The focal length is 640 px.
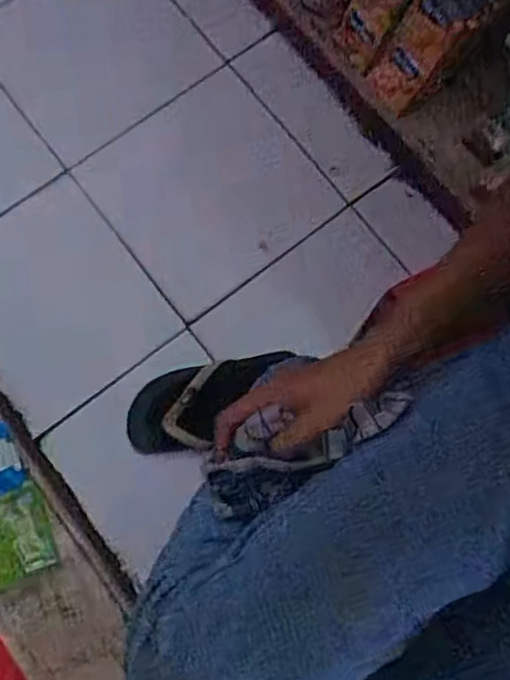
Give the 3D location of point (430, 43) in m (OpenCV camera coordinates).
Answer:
(0.222, -0.375, 0.809)

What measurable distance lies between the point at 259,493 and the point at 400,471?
0.372 ft

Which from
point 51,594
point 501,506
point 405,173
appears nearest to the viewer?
point 501,506

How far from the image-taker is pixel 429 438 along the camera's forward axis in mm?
470

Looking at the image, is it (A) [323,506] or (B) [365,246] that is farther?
(B) [365,246]

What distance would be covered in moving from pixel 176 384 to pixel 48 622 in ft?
1.059

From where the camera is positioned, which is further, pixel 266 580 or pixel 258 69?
pixel 258 69

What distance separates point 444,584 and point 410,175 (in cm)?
62.6

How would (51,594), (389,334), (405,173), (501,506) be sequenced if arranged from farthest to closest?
(405,173) → (51,594) → (389,334) → (501,506)

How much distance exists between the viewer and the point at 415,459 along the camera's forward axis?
1.543ft

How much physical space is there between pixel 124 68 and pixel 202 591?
995 mm

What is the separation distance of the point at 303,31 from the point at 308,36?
15 mm

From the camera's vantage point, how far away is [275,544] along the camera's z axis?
473 mm

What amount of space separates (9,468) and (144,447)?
0.170 meters

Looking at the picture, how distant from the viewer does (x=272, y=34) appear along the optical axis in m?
0.970

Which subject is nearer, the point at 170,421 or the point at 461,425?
the point at 461,425

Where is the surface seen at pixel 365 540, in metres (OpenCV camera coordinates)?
(0.081, 0.147, 0.470)

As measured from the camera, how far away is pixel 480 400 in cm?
46.6

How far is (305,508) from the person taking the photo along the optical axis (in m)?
0.478

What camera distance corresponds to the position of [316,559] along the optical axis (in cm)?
47.0

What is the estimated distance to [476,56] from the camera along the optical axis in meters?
0.822

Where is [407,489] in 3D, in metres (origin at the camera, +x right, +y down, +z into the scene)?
(0.112, 0.110, 0.470)

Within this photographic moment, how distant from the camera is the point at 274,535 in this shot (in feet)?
1.555
